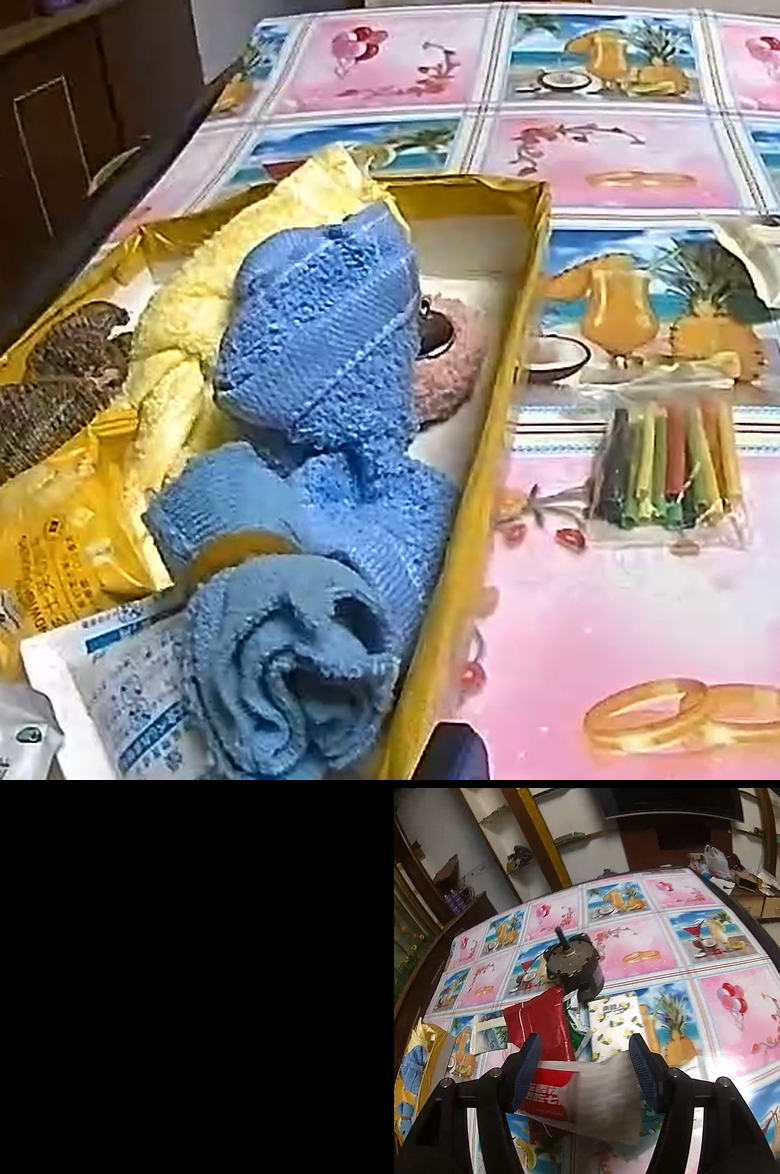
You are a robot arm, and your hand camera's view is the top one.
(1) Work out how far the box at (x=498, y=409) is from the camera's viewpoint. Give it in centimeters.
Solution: 21.0 centimeters.
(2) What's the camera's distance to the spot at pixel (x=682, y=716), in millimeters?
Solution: It's about 186 millimeters away.
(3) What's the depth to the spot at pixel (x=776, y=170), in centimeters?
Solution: Approximately 41.6 centimeters.
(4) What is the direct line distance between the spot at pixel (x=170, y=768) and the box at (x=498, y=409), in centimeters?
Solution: About 11.1 centimeters.
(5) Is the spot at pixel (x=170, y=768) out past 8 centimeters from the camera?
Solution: Yes
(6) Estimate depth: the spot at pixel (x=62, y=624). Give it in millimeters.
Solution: I'd estimate 207 millimeters.
